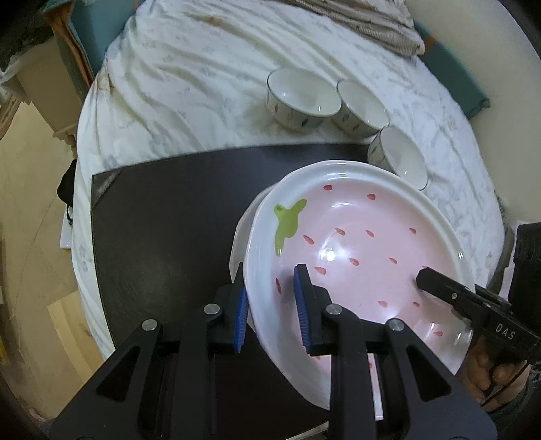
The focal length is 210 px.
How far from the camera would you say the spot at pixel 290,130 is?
28.7 cm
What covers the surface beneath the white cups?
A wrinkled white cloth
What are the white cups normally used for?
They are normally used for holding drinks.
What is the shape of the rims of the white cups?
Round
